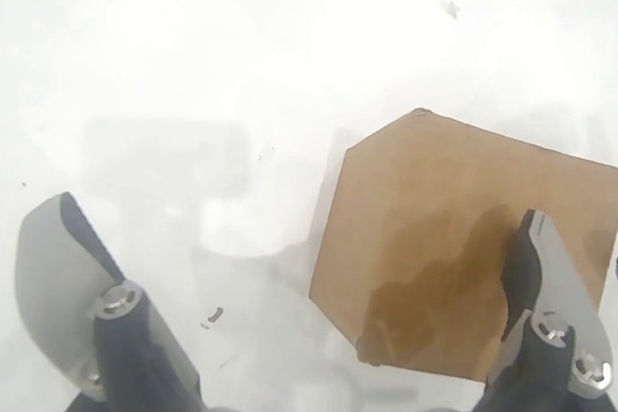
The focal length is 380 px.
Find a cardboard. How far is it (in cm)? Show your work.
Pixel: (434, 197)
Edge pixels: (433, 372), (498, 135)
Size in pixels = √((498 − 433)² + (372 − 135)²) = 246 px
Actual size ≈ 7.9 cm
Distance = focal length × actual size ÷ size in pixels = 380 × 7.9 ÷ 246 = 12.2 cm
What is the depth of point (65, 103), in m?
0.164
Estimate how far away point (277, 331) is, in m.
0.184
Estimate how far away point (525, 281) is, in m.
0.101
